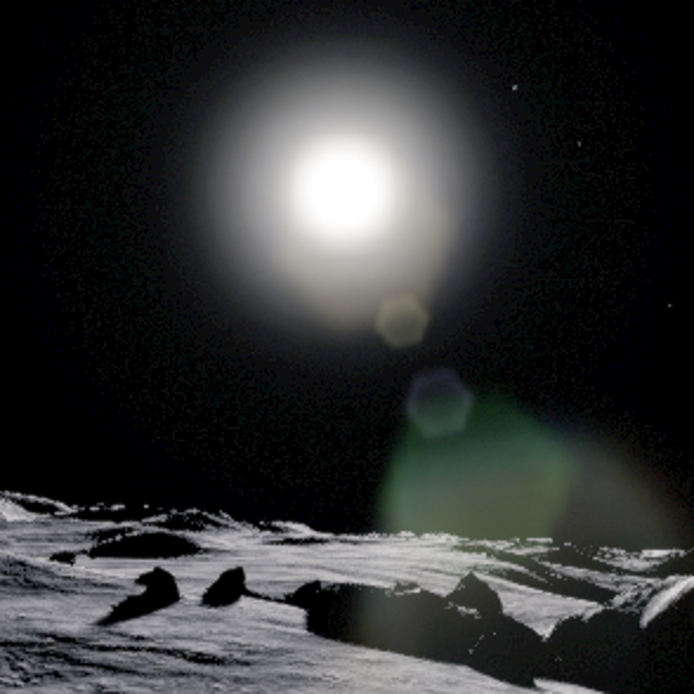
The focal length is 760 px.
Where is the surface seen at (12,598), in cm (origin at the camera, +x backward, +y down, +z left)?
(-3045, 993, 1269)

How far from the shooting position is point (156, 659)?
68.6ft

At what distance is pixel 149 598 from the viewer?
106 feet

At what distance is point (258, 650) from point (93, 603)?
10.1 meters

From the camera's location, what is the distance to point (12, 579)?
117ft

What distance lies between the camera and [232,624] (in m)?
27.4

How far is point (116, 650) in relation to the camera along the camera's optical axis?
72.0 ft

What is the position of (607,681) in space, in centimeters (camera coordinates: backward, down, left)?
(-2583, 1204, -938)

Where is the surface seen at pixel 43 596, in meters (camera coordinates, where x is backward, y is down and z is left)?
(-31.37, 10.17, 11.90)

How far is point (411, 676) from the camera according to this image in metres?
20.6

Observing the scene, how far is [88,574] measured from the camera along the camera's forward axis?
40.6 m

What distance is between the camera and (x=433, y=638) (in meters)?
30.0

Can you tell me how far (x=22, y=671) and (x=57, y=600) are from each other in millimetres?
12150

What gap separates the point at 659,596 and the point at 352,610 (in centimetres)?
1258

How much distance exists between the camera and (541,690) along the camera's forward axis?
836 inches

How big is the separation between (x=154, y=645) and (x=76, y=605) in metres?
7.95
